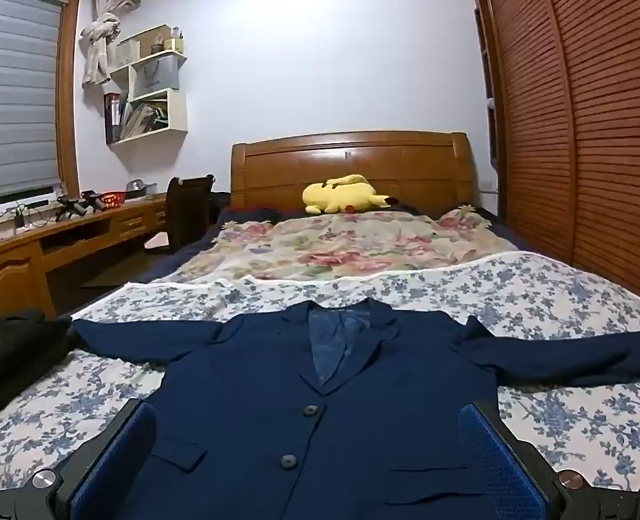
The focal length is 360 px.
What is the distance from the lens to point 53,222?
1.49 m

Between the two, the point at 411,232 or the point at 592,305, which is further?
the point at 411,232

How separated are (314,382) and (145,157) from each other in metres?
2.33

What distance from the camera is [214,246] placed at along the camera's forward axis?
5.110ft

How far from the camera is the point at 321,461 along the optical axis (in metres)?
0.31

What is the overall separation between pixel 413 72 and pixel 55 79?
2.14m

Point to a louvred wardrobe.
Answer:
[629, 138]

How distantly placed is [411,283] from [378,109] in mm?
1503

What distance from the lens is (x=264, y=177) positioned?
2.08 m

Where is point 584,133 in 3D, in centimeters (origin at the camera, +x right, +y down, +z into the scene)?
(78.9, -40.7, 81.2)

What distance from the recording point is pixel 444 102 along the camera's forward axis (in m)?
1.91

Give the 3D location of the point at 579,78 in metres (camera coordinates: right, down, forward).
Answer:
(0.778, -0.577, 0.765)

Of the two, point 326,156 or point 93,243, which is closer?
point 93,243

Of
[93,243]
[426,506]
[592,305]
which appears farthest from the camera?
[93,243]

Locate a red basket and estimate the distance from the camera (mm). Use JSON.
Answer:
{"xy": [112, 200], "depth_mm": 1823}

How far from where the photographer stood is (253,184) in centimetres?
209.2

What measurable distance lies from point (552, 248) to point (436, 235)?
0.49 m

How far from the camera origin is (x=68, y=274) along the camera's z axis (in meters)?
1.34

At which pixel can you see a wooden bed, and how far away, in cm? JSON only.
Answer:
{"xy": [600, 427], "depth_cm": 28.2}

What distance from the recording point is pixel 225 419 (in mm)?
380
